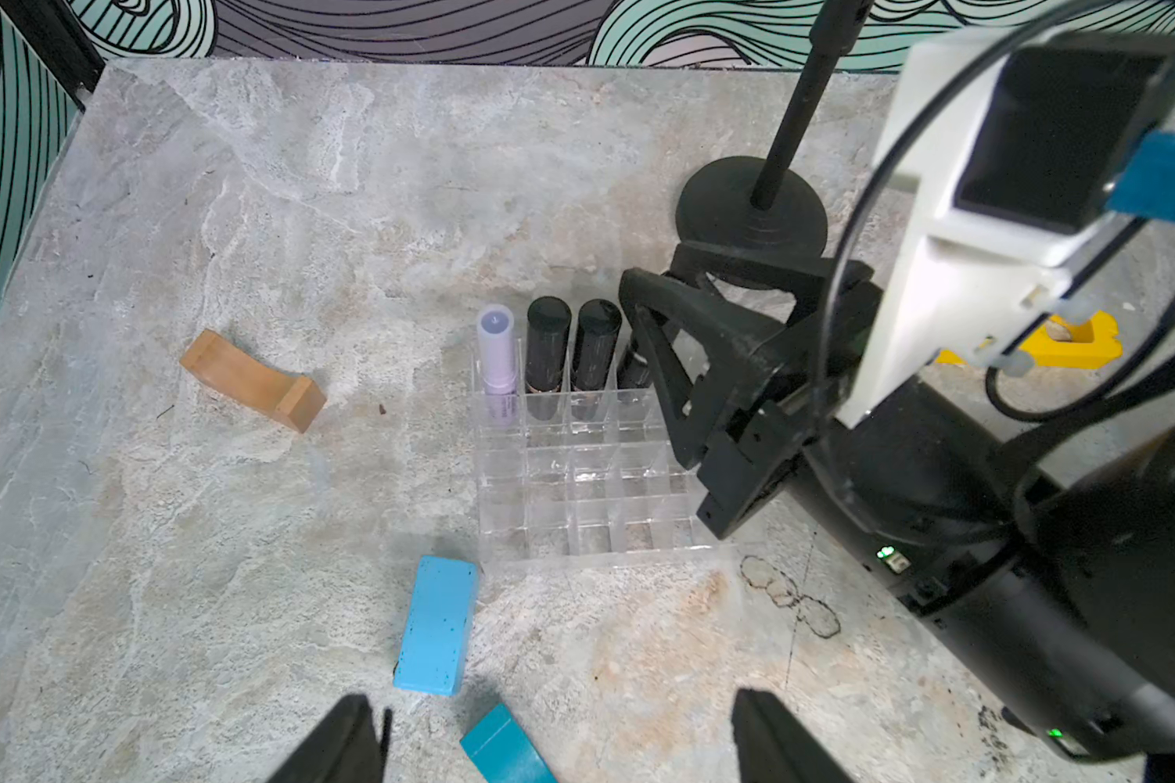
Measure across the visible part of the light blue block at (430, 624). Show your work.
Real size: about 3.0 cm
Edges: (407, 621), (469, 631)
Size in pixels = sqrt((469 - 407)^2 + (631 - 621)^2) = 63 px
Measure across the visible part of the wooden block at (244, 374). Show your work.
Real size: about 8.2 cm
Edges: (190, 347), (317, 412)
Size in pixels = sqrt((317 - 190)^2 + (412 - 347)^2) = 143 px
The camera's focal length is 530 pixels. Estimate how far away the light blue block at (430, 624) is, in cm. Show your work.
Distance = focal length * real size / size in pixels = 530 * 3.0 / 63 = 25.2 cm
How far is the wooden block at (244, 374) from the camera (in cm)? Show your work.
Distance = focal length * real size / size in pixels = 530 * 8.2 / 143 = 30.4 cm
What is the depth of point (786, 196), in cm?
39.4
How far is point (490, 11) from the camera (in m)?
0.451
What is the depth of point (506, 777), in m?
0.240
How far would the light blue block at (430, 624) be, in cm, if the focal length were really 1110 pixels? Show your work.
Distance = focal length * real size / size in pixels = 1110 * 3.0 / 63 = 52.9 cm
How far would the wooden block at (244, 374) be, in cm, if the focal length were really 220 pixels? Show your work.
Distance = focal length * real size / size in pixels = 220 * 8.2 / 143 = 12.6 cm
